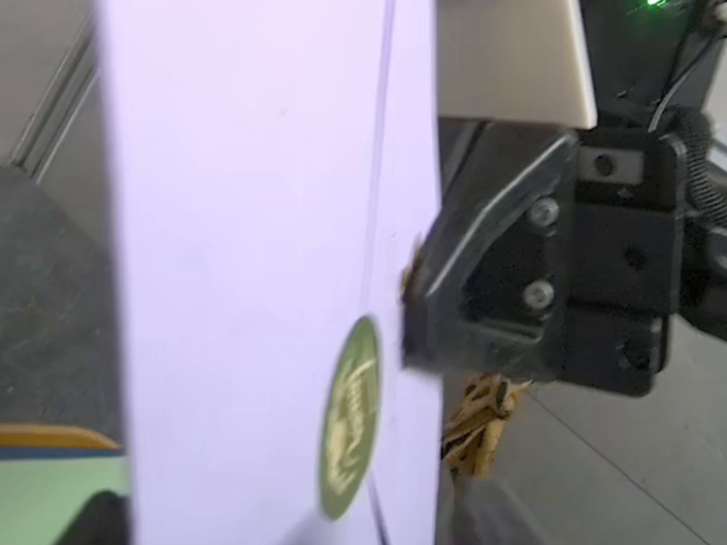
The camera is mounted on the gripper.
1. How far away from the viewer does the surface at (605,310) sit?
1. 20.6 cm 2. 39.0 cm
1
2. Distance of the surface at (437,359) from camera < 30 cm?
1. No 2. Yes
2
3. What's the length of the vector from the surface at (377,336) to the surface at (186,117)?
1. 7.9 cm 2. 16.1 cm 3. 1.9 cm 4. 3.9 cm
1
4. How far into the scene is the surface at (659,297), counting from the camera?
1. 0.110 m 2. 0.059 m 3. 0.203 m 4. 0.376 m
3
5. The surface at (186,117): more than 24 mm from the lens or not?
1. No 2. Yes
2
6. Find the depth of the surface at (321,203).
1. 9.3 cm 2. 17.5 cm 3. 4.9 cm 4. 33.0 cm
1
